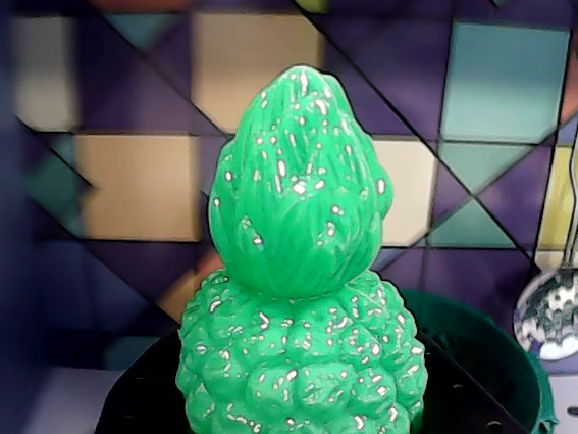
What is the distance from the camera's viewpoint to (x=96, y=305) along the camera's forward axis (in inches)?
12.18

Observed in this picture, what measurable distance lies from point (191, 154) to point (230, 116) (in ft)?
0.077

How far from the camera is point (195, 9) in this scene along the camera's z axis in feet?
0.818

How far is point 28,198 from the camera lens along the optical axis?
0.286 m

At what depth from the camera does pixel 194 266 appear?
0.297 m

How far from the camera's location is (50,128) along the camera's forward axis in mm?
272

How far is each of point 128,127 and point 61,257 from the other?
0.236 ft

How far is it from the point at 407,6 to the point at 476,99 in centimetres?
4.6

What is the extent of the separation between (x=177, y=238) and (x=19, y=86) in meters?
0.090

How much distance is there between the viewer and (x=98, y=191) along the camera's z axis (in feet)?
0.928

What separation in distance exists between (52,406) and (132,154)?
0.128 m

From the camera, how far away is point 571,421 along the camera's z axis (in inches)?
11.45

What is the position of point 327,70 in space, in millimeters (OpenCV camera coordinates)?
(15, -56, 256)

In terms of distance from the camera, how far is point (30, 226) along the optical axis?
0.291 meters

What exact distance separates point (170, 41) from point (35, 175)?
0.084m

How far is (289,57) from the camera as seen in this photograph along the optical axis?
0.255m

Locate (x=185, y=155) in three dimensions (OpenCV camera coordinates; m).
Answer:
(-0.042, -0.025, 0.274)

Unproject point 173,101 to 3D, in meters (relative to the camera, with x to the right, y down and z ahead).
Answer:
(-0.045, -0.045, 0.264)
